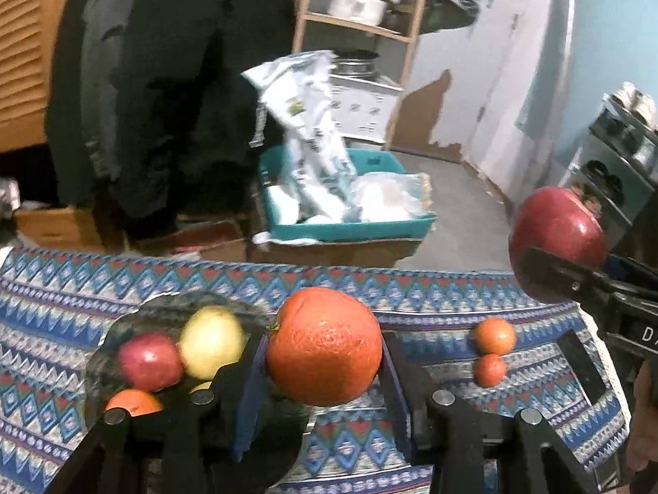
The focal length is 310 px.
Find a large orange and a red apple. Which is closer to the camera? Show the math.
Large orange: at (326, 343), depth ≈ 9.7 cm
Red apple: at (149, 358), depth ≈ 25.4 cm
Depths: 9.7 < 25.4
Closer: large orange
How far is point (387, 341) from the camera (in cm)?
10.8
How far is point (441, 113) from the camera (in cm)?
156.6
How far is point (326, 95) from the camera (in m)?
0.582
